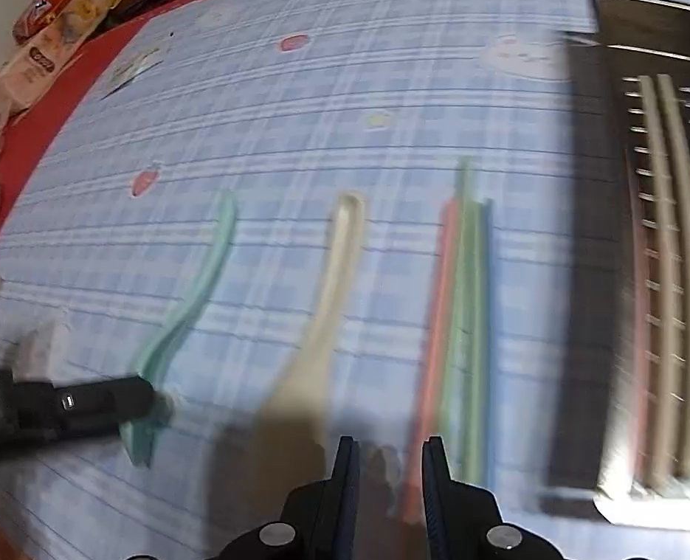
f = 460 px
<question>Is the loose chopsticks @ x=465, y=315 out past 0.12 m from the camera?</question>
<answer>yes</answer>
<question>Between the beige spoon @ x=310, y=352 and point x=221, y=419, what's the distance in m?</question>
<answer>0.05</answer>
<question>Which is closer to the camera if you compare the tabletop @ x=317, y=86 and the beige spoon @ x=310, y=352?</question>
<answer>beige spoon</answer>
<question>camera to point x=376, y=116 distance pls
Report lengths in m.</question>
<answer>0.25</answer>
